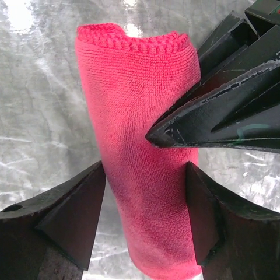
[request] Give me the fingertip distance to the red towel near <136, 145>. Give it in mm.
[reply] roughly 26 mm
